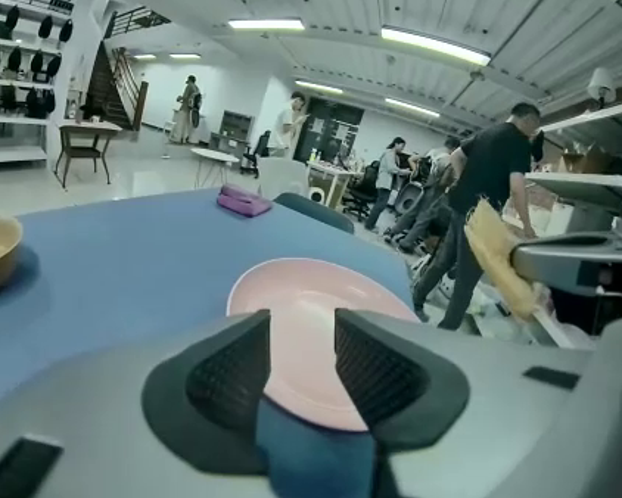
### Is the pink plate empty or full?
Empty

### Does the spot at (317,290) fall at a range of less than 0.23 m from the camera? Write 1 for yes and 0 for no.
0

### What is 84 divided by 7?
12

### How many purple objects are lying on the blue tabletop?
One

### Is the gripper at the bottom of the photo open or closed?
The gripper is open, with a gap between its two fingers.

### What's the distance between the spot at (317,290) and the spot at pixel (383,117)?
~4.99 m

